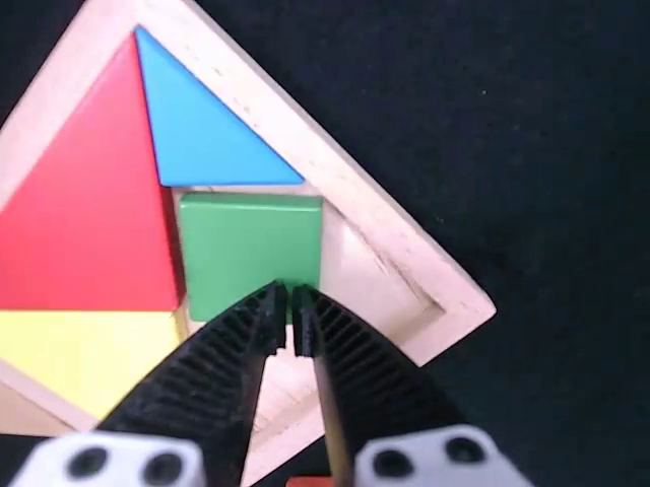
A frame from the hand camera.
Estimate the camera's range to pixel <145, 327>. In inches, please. It's roughly 5 inches from the lens.
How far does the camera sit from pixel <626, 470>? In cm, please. I'd estimate 17 centimetres.
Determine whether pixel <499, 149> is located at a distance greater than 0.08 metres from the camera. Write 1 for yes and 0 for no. 1
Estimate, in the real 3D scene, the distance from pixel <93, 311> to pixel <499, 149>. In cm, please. It comes to 12 centimetres.
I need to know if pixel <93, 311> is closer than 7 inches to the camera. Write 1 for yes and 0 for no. 1
